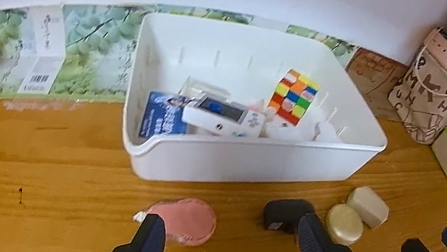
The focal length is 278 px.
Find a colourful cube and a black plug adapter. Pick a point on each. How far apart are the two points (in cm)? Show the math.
Colourful cube: at (294, 95), depth ~ 38.1 cm
Black plug adapter: at (284, 215), depth ~ 28.6 cm
Difference in the image plane ~ 15.0 cm
Depth difference = 38.1 - 28.6 = 9.5 cm
Total distance = sqrt(difference in the image plane**2 + depth difference**2) = sqrt(15.0**2 + 9.5**2) = 17.8 cm
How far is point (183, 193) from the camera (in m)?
0.298
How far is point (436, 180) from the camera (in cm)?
44.1
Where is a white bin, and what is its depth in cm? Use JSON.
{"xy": [255, 158], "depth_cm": 28.1}
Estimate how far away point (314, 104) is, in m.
0.461
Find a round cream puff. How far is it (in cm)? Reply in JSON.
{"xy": [344, 231], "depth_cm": 29.8}
